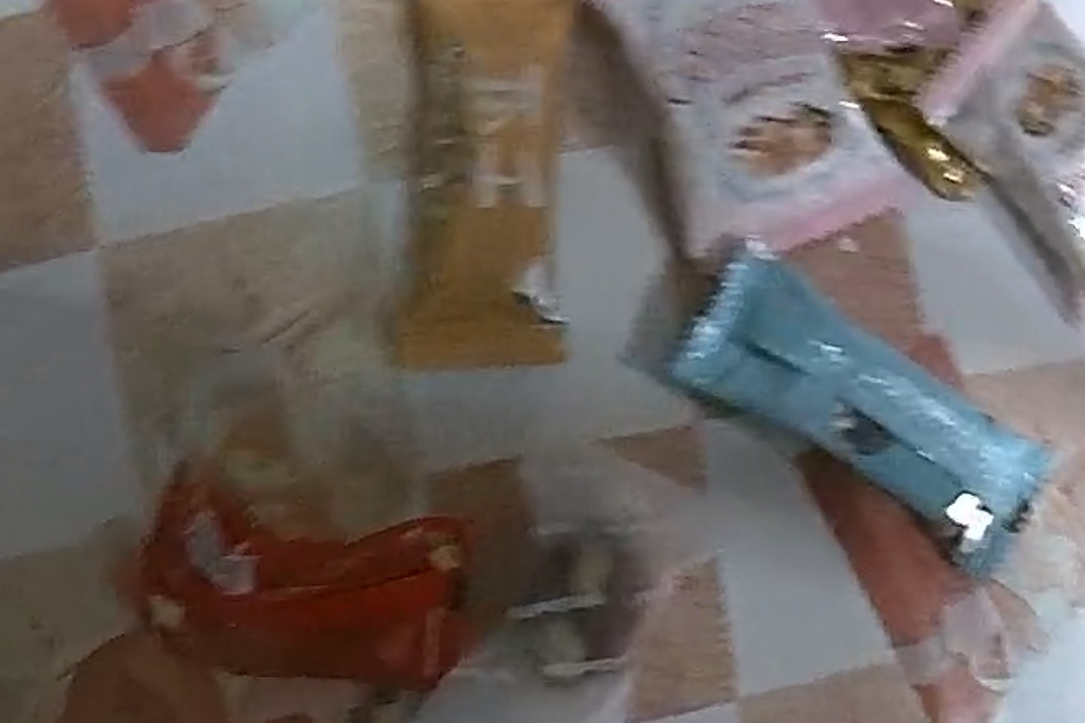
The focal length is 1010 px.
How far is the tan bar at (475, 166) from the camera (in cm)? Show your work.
Real span: about 3.5 cm
Edge pixels: (410, 165), (561, 168)
Apparent span = sqrt((561 - 410)^2 + (168 - 165)^2) = 151 px
Distance = focal length * real span / apparent span = 1010 * 3.5 / 151 = 23.4 cm
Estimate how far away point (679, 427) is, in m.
0.236
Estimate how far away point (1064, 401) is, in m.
0.235
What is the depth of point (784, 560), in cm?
23.8
